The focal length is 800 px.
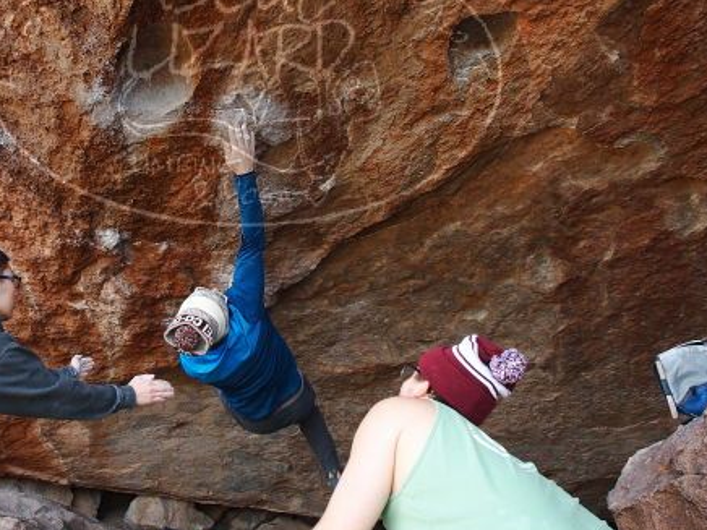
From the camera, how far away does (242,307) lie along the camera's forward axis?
8.88 feet

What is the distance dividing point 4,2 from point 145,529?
108 inches

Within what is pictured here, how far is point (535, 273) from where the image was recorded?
3.23 meters

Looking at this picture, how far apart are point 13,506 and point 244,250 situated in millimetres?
2097

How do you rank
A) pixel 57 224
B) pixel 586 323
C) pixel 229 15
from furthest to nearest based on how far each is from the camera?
pixel 586 323, pixel 57 224, pixel 229 15

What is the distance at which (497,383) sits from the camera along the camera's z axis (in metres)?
1.77

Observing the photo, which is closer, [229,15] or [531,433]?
[229,15]

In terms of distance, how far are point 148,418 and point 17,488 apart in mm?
932

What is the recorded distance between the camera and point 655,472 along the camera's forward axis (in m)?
2.46

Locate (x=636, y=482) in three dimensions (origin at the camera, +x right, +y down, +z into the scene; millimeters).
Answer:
(837, 651, 2556)

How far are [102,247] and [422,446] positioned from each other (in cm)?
183

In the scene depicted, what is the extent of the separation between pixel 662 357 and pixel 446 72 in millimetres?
1115

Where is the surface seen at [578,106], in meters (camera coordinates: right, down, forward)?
(0.72, -0.52, 2.72)

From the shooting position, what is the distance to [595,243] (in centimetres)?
313

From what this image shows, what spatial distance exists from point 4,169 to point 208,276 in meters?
0.87

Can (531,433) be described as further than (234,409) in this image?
Yes

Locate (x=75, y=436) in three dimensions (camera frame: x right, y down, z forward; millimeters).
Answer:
(-1337, 830, 3729)

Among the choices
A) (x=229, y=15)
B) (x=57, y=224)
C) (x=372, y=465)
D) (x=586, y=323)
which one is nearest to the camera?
(x=372, y=465)

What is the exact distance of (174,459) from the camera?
12.7ft

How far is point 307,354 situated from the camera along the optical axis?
347cm

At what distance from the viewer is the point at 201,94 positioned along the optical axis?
258 cm

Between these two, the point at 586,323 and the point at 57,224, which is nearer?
the point at 57,224

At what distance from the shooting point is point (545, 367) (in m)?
3.55
